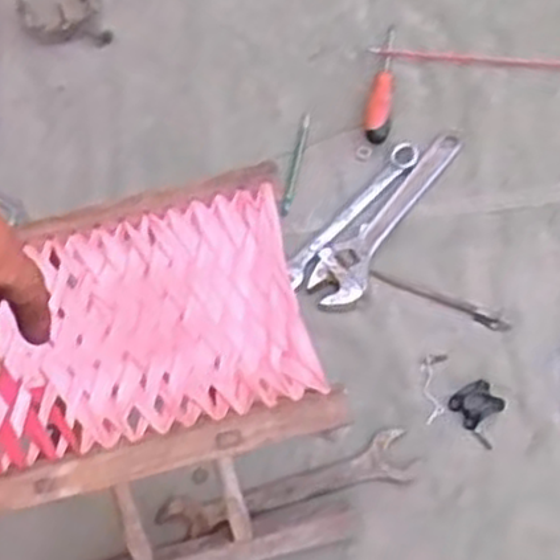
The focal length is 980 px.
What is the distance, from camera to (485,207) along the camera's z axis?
1.117 metres

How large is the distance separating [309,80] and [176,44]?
206mm

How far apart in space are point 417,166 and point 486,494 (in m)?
0.387

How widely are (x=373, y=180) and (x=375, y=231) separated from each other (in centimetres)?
6.6

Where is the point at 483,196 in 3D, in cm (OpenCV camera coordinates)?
(23.2, -9.5, 112.2)

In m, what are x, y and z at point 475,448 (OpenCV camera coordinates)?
(0.198, 0.170, 0.987)

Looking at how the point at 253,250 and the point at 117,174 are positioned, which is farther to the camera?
the point at 117,174

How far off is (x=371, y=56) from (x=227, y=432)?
2.144 ft

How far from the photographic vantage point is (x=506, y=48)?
45.65 inches

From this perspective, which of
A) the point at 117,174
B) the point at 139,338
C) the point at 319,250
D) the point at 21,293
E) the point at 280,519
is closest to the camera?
the point at 21,293

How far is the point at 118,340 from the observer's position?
78.0 cm

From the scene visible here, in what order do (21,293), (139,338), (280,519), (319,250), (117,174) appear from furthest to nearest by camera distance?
(117,174) → (319,250) → (280,519) → (139,338) → (21,293)

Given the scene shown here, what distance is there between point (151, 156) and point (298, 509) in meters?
0.490

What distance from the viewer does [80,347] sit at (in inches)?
30.64

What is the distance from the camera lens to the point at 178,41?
4.296 feet

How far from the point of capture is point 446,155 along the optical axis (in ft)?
3.754

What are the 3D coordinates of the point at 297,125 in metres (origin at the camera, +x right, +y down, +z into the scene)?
(0.021, -0.185, 1.183)

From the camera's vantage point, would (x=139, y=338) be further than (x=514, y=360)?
No

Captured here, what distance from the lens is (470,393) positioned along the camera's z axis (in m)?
1.006

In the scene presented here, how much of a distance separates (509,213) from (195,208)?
43.3cm

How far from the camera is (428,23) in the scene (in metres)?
1.200

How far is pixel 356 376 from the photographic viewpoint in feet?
3.358

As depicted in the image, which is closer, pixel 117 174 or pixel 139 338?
pixel 139 338
